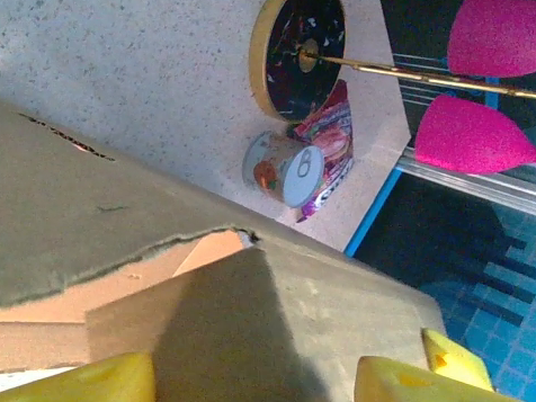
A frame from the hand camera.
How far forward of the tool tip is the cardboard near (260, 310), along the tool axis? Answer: Counting only the direction the gripper points, the cardboard near (260, 310) is ahead of the jaw tips by 0.6 centimetres.
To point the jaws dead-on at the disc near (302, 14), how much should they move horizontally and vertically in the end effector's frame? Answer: In the gripper's frame, pointing the fingers straight at the disc near (302, 14) calls for a shift of 4.7 centimetres to the right and 5.4 centimetres up.
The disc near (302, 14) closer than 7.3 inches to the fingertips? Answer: nope
